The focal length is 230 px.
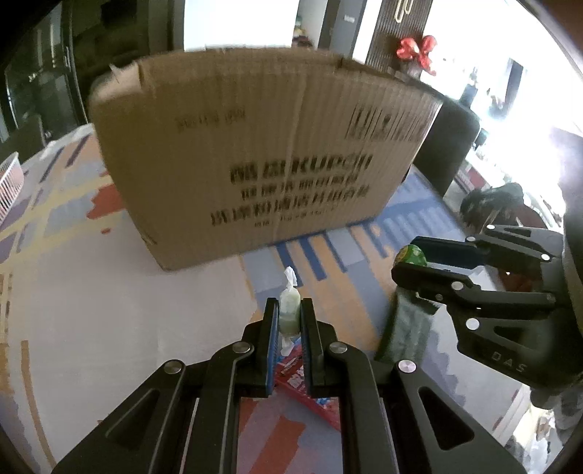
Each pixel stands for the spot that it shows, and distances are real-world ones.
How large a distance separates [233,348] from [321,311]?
0.115m

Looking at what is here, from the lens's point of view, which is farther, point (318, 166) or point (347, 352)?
point (318, 166)

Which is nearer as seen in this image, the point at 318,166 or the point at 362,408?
the point at 362,408

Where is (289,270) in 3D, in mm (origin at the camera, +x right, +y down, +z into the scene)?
(-1, 21, 141)

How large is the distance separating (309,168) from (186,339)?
15.3 cm

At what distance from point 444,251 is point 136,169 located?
0.638ft

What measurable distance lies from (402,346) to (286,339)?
11.1 cm

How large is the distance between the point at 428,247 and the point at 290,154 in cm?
11.4

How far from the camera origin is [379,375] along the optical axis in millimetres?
61

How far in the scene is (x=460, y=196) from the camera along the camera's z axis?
1.522 m

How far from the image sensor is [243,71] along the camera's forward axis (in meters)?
0.076

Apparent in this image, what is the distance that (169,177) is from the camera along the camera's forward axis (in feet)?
0.337

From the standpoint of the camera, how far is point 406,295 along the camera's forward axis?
0.185m

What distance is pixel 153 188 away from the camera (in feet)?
0.337

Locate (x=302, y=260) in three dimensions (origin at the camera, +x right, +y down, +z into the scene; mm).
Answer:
(10, 21, 202)

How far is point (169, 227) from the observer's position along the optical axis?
131 mm

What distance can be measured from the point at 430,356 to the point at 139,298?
268 mm

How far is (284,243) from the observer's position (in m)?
0.209

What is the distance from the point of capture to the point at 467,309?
8.4 cm

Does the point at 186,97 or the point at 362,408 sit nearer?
the point at 362,408

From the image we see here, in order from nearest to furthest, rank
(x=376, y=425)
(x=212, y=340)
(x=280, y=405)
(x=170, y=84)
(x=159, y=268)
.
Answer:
1. (x=376, y=425)
2. (x=170, y=84)
3. (x=280, y=405)
4. (x=212, y=340)
5. (x=159, y=268)

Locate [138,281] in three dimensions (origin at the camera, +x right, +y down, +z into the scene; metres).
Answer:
(-0.137, 0.038, 0.163)

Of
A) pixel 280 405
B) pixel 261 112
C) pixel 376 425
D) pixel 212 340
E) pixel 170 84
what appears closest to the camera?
pixel 376 425
